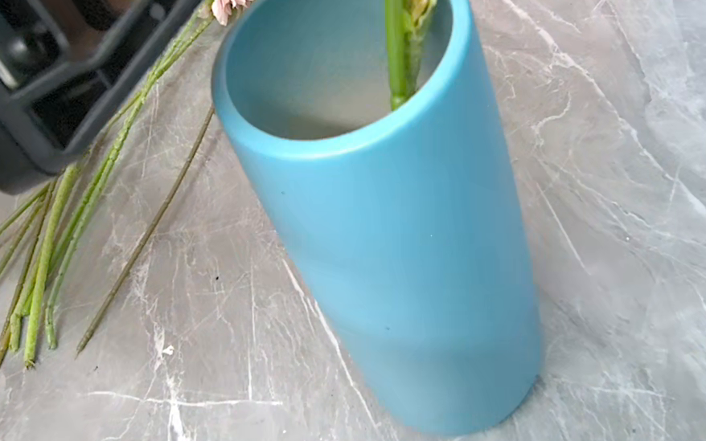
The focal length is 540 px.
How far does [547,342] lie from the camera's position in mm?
299

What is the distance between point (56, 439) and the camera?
0.359 metres

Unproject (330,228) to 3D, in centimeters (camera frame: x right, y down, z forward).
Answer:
(-0.6, 0.1, 14.1)

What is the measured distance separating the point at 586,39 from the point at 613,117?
7.6 cm

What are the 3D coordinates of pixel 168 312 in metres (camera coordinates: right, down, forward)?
(-0.126, 0.058, 0.384)

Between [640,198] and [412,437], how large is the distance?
7.50 inches

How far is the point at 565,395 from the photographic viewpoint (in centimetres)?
28.4

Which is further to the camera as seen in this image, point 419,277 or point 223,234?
point 223,234

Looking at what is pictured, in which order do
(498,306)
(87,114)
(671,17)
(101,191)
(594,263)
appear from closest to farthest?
(87,114) < (498,306) < (594,263) < (671,17) < (101,191)

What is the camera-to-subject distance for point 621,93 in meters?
0.367

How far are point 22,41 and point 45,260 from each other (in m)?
0.376

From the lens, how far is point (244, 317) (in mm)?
363

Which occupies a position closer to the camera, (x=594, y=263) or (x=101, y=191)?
(x=594, y=263)

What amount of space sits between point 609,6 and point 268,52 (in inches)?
14.10

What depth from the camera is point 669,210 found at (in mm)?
316

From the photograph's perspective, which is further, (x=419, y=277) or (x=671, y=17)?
(x=671, y=17)

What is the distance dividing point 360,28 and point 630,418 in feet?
0.739

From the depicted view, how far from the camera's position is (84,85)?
4.02 inches

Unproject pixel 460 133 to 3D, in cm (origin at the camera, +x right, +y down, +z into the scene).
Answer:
(2.7, -2.0, 13.2)

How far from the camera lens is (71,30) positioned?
104mm

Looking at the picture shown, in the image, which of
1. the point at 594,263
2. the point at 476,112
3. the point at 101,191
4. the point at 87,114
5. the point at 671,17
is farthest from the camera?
the point at 101,191

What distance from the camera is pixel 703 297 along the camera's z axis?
0.287 m

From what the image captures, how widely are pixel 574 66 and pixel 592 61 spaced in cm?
1.3
